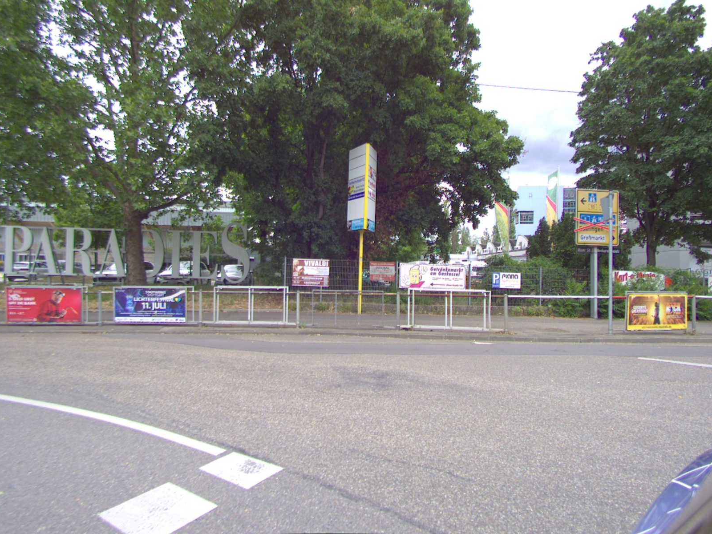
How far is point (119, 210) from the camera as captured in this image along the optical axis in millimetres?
16678

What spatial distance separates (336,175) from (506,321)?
279 inches

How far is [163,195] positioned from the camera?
1748 centimetres

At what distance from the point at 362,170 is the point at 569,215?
8052 mm

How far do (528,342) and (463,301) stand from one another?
557 cm

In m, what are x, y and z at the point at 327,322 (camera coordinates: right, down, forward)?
(-0.80, 1.46, 12.12)

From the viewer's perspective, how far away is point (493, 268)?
16591mm

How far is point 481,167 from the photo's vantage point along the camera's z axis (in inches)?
596

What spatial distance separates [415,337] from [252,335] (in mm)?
3887

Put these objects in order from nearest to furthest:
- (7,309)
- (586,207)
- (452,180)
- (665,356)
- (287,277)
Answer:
(665,356) < (7,309) < (586,207) < (287,277) < (452,180)

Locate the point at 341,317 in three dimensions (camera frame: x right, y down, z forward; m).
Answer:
(-0.44, 1.43, 12.98)

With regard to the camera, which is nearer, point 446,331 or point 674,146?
point 446,331

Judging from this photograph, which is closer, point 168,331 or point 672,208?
point 168,331

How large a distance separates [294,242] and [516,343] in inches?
342

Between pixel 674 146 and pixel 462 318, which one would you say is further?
pixel 674 146

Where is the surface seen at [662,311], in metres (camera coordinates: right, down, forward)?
(7.53, 1.04, 11.34)

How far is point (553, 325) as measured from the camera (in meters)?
12.5

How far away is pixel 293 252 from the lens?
16.2 metres

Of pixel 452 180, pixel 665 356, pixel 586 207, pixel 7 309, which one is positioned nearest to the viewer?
pixel 665 356

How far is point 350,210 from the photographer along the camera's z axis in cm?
1399

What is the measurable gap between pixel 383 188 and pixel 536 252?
6.29 meters

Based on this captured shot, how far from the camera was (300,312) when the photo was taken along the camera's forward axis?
13603 millimetres

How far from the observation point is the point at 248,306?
13997 millimetres
